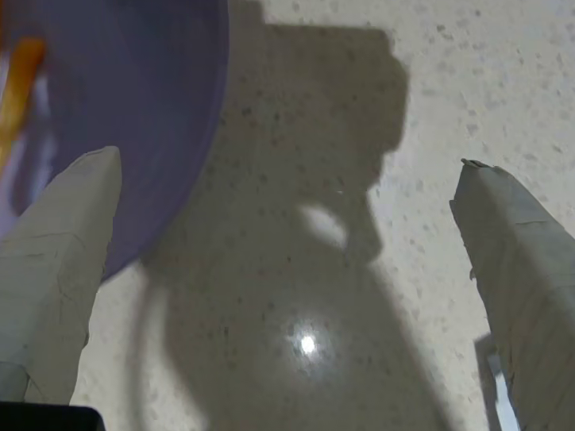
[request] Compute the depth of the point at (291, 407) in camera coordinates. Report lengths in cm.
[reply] Looks like 22.9 cm.
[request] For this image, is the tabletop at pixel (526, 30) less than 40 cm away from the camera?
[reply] Yes.
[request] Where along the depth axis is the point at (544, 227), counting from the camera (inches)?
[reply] 4.1 in.
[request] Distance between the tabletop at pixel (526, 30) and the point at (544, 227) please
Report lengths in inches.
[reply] Somewhere around 4.1 in.
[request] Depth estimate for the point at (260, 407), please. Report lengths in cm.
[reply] The camera is 22.9 cm from the point at (260, 407).
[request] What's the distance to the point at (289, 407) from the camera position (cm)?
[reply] Depth: 22.9 cm.
